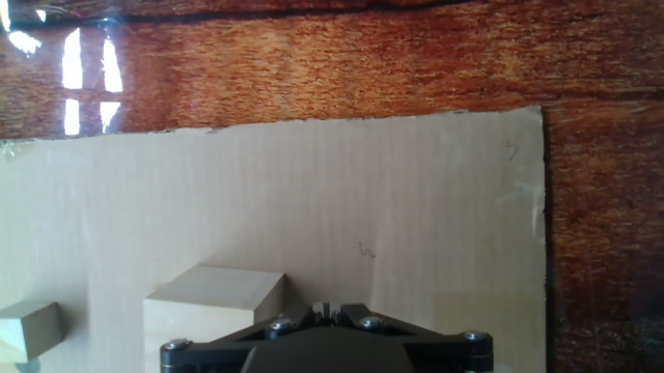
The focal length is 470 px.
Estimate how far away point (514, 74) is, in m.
0.265
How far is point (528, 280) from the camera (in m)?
0.272
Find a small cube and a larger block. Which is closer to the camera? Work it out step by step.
Small cube: pixel (31, 333), depth ≈ 29.7 cm
Larger block: pixel (218, 299), depth ≈ 24.7 cm
Depths: 24.7 < 29.7
Closer: larger block
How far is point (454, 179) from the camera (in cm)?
27.2
